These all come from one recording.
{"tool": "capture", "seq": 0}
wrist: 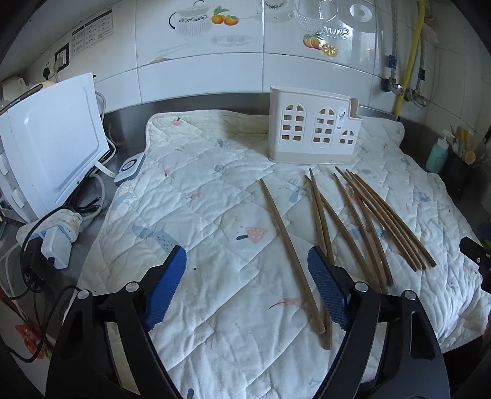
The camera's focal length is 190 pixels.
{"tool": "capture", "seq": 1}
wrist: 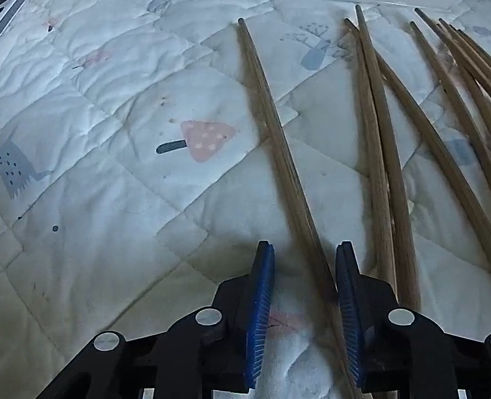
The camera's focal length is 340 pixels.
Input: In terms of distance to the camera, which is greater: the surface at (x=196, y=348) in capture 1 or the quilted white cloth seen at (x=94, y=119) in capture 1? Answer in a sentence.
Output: Of the surface at (x=196, y=348) in capture 1 and the quilted white cloth seen at (x=94, y=119) in capture 1, the camera is farther from the quilted white cloth seen at (x=94, y=119) in capture 1.
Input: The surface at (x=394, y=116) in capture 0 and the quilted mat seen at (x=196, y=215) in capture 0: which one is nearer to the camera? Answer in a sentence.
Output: The nearer to the camera, of the surface at (x=394, y=116) in capture 0 and the quilted mat seen at (x=196, y=215) in capture 0, is the quilted mat seen at (x=196, y=215) in capture 0.
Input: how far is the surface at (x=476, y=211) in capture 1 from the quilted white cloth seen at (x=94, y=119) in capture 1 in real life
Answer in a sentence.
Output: Taking depth into account, the quilted white cloth seen at (x=94, y=119) in capture 1 and the surface at (x=476, y=211) in capture 1 are 20.3 cm apart.
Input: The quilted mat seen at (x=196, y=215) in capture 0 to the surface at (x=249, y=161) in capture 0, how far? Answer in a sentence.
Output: The segment joining the quilted mat seen at (x=196, y=215) in capture 0 and the surface at (x=249, y=161) in capture 0 has a length of 16.3 cm.
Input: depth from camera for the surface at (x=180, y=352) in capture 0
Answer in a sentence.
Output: Seen from the camera, the surface at (x=180, y=352) in capture 0 lies at a depth of 11.9 cm.
